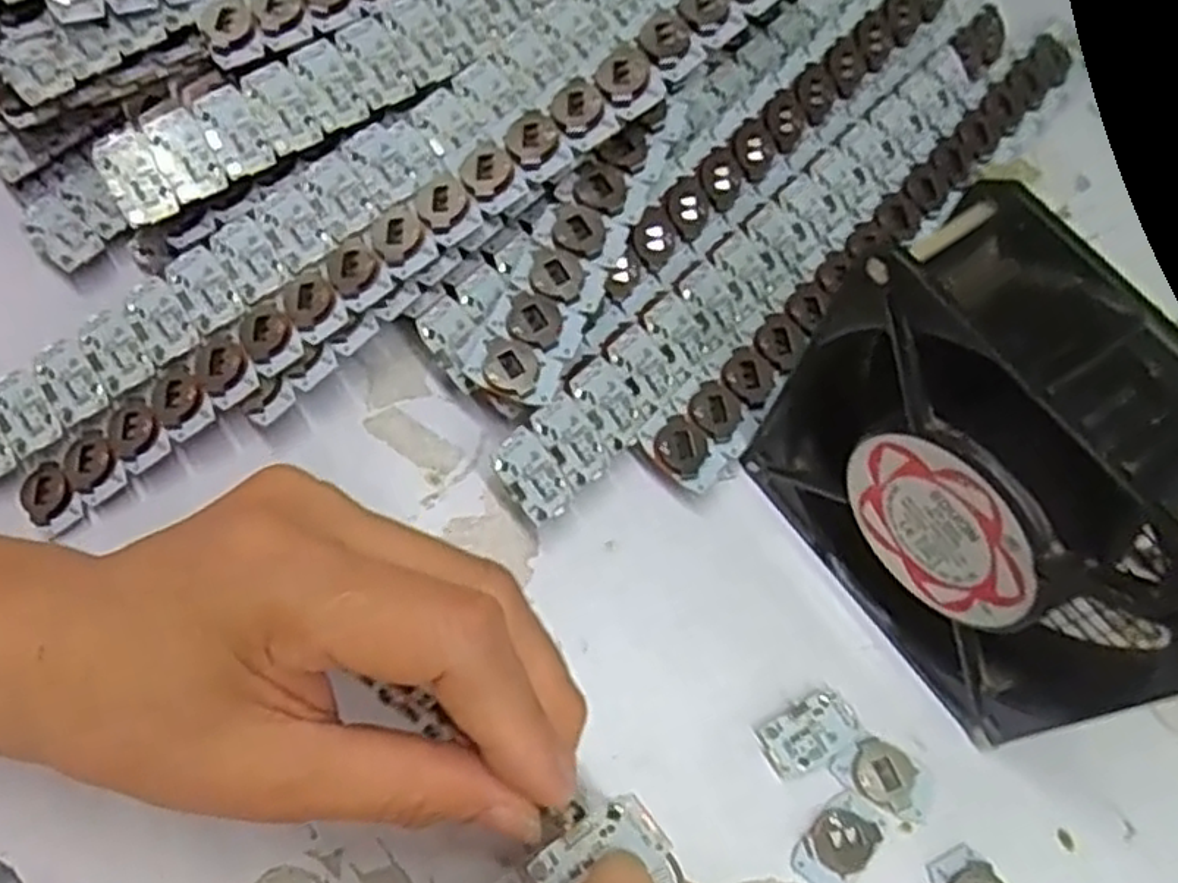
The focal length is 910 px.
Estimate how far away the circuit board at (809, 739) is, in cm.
28.1
